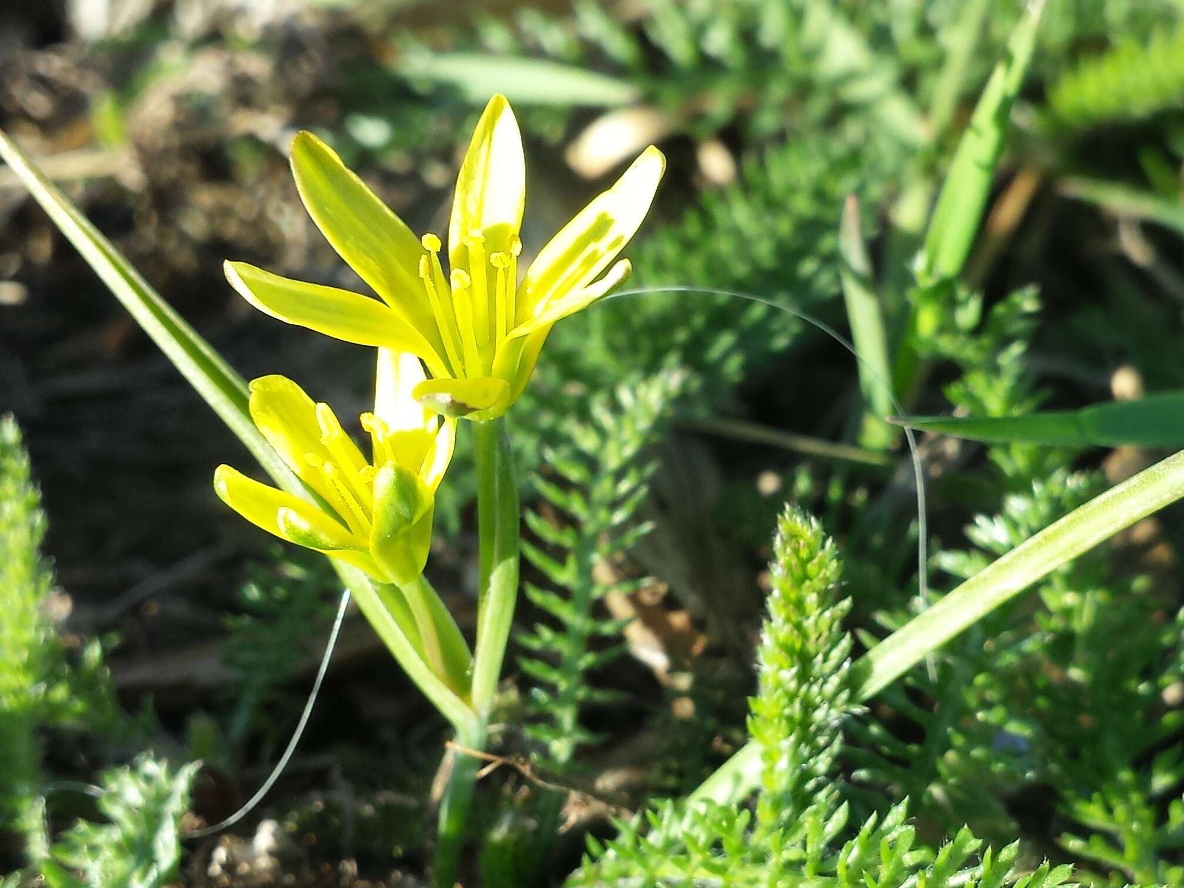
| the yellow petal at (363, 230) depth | 122 mm |
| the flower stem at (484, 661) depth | 135 mm |
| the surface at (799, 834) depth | 132 mm |
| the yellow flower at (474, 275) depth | 122 mm |
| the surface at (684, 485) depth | 190 mm |
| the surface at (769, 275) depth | 185 mm |
